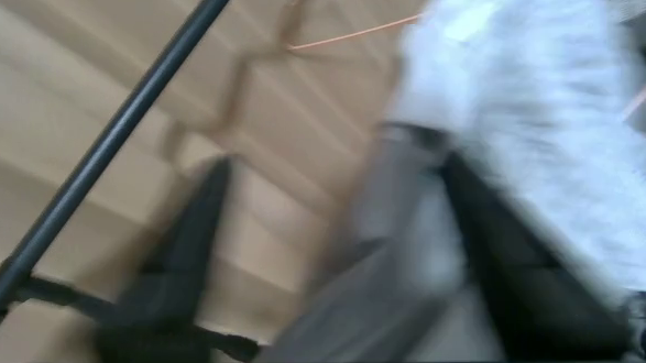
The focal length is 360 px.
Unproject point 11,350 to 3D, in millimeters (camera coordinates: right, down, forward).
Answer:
(-442, 241, 497)

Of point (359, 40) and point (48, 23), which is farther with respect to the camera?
point (359, 40)

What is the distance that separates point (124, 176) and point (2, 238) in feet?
0.557

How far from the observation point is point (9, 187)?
1.522 ft

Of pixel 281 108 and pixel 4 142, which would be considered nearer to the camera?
pixel 4 142

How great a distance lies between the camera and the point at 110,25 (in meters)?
0.485

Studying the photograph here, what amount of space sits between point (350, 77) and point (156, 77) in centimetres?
45.8

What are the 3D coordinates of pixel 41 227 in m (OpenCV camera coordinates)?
(-0.265, 0.043, 0.329)

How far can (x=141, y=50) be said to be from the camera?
516 millimetres

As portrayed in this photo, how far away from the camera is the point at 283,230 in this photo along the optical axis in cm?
73.3

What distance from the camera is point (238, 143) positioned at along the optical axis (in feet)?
2.080

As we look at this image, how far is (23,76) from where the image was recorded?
16.55 inches

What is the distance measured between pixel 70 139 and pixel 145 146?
4.28 inches

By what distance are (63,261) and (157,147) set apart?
0.684 ft

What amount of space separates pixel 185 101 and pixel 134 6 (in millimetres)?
148

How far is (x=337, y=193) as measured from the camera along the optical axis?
793mm

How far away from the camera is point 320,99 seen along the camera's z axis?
713 millimetres

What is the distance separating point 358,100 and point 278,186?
0.253 m

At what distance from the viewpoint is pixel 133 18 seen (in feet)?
1.634

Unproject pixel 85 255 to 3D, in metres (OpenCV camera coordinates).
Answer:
(-0.350, 0.110, 0.518)
